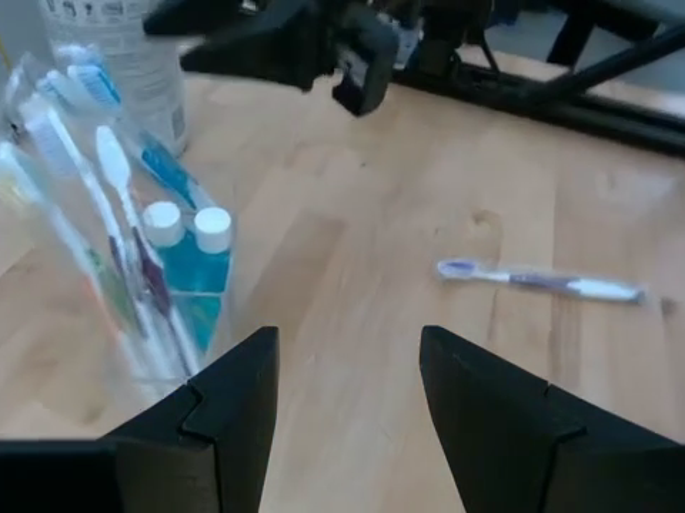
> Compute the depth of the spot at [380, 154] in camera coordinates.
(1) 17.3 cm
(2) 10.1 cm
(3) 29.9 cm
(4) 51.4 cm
(4) 51.4 cm
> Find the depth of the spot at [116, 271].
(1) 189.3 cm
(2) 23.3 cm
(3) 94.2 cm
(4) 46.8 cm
(2) 23.3 cm
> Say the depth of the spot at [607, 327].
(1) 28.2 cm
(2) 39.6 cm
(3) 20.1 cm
(2) 39.6 cm
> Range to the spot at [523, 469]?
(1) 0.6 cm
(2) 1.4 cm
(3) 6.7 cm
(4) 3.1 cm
(3) 6.7 cm
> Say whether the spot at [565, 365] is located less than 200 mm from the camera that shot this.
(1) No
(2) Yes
(1) No
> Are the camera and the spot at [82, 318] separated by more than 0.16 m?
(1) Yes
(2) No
(1) Yes
